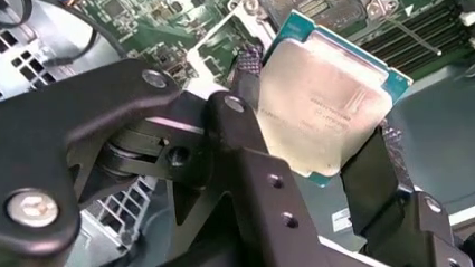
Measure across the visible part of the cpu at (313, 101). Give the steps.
Actual size ≈ 4.2 cm
Endpoints: (260, 69), (369, 134)
Size in pixels = √((369 − 260)² + (134 − 69)²) = 127 px
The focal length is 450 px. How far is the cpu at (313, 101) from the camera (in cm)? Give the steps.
Distance = focal length × actual size ÷ size in pixels = 450 × 4.2 ÷ 127 = 14.9 cm
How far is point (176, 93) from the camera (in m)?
0.105
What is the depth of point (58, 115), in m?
0.078
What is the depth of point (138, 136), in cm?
9.9
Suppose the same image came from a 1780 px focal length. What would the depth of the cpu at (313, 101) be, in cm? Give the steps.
Distance = focal length × actual size ÷ size in pixels = 1780 × 4.2 ÷ 127 = 58.9 cm
